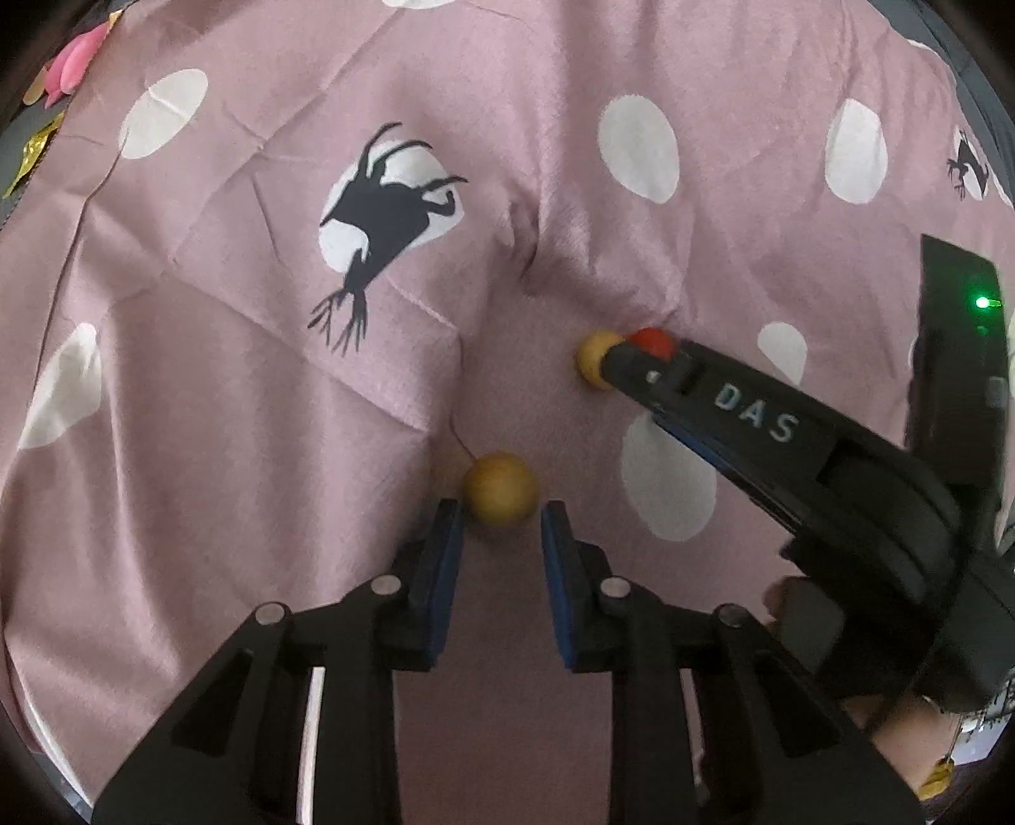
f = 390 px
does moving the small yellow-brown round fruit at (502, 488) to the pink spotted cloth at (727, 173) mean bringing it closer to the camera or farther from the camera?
farther
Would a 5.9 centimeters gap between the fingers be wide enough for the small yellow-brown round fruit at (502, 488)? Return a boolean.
true
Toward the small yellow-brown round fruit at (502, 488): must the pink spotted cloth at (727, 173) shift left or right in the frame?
left
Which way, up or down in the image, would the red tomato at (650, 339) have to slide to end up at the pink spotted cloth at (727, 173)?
up
